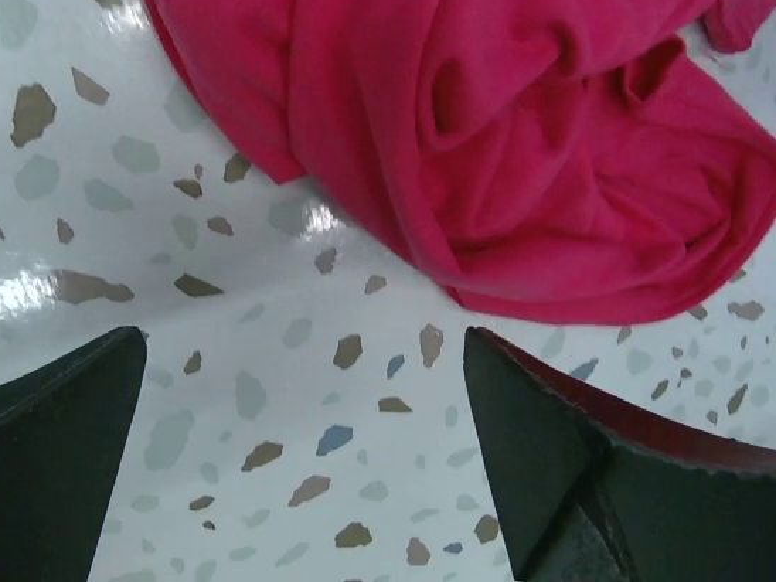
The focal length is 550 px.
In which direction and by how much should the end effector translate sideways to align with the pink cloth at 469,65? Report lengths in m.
right: 0.043 m
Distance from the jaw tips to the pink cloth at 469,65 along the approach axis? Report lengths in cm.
~4.6 cm
